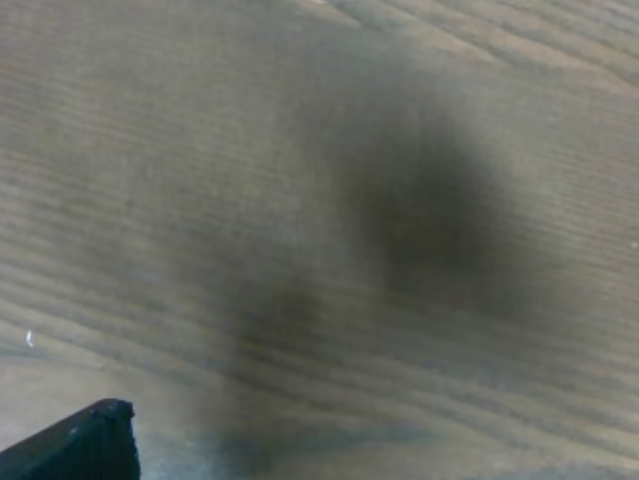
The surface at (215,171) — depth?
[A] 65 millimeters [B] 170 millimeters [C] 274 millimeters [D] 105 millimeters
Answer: C
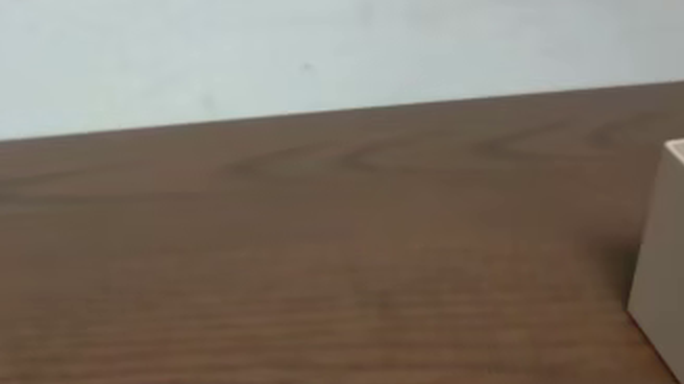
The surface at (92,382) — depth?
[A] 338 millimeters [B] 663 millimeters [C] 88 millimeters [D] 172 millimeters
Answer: A
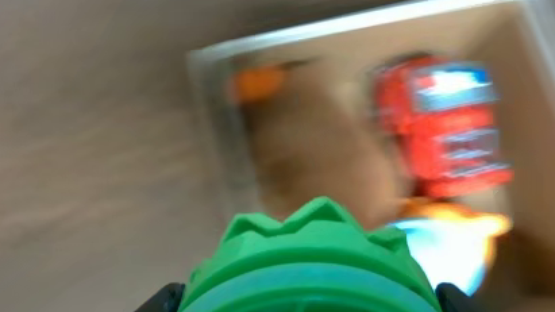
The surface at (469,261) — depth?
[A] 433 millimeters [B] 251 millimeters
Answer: B
